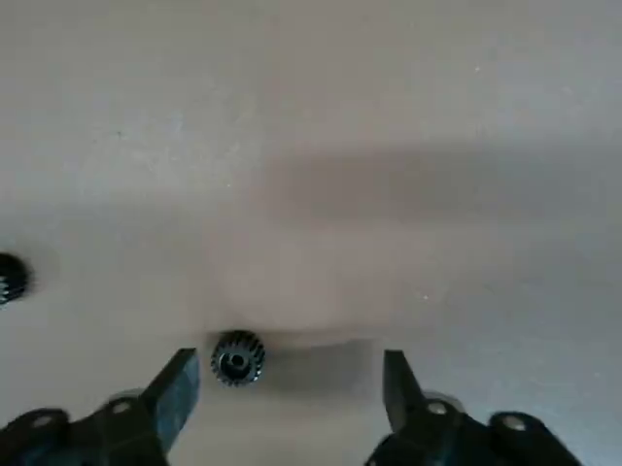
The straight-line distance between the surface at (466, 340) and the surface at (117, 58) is 184 mm.
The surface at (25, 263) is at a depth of 163 mm.
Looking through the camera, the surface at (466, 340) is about 163 mm away.
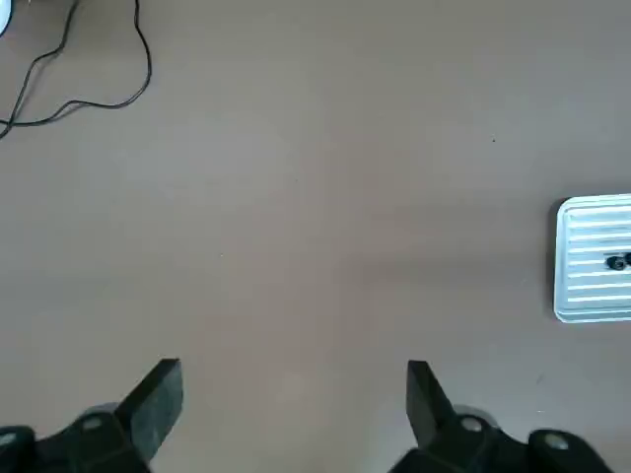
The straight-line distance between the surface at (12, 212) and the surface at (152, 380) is 659 mm.
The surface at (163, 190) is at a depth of 594 mm.
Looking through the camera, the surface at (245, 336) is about 629 mm away.
